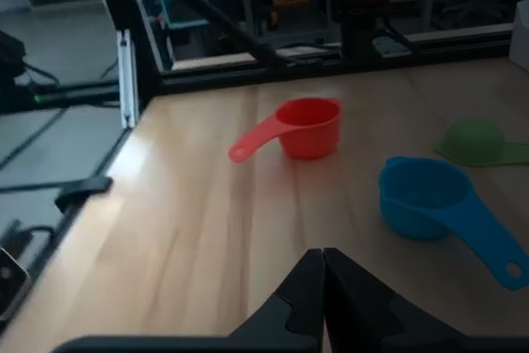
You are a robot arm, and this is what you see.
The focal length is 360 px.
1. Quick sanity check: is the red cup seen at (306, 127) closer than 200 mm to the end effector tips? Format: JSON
{"result": false}
